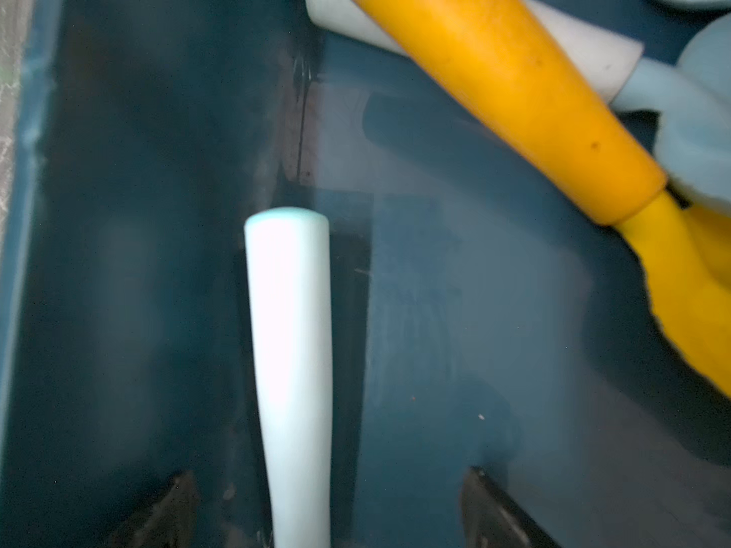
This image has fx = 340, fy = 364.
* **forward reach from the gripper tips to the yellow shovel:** 2.7 cm
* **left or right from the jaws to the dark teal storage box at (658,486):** right
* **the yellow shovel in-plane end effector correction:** right by 11.1 cm and up by 5.2 cm
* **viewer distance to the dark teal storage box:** 9.8 cm
